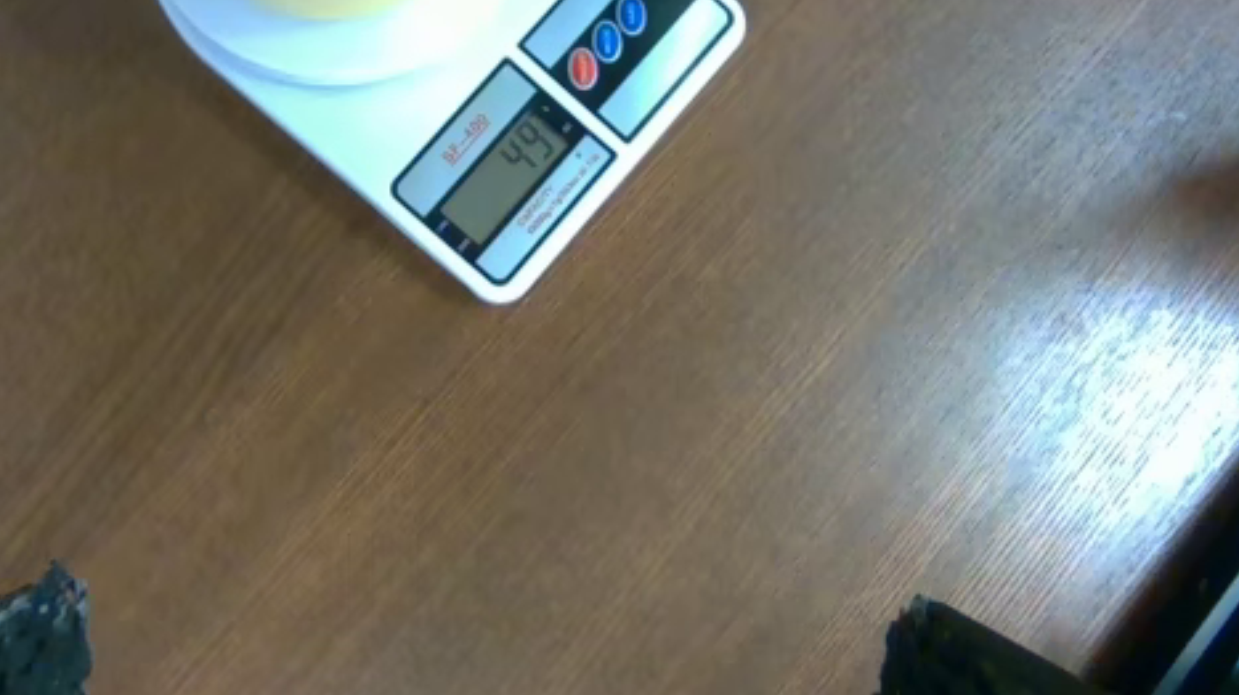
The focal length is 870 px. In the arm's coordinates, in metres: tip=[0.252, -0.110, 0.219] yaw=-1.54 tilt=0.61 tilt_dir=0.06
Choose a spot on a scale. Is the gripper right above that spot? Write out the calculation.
Scale: at (672, 54)
Spot straight below the gripper: (506, 519)
Offset right in the picture: about 0.062 m
Offset up in the picture: about 0.175 m
Picture right, in the arm's axes = (cos(yaw), sin(yaw)) = (cos(-1.54), sin(-1.54)) = (0.031, -1.000)
Picture up, in the arm's axes = (-sin(yaw), cos(yaw)) = (1.000, 0.031)
Move = offset right * picture right + offset up * picture up = 0.062 * (0.031, -1.000) + 0.175 * (1.000, 0.031) = (0.177, -0.057) m
Goal = tip + move = (0.252, -0.110) + (0.177, -0.057) = (0.429, -0.167) m
Length of the move = sqrt(0.177^2 + (-0.057)^2) = 0.186 m
Lined up (within 0.02 m)? 0.186 >= 0.02, so no
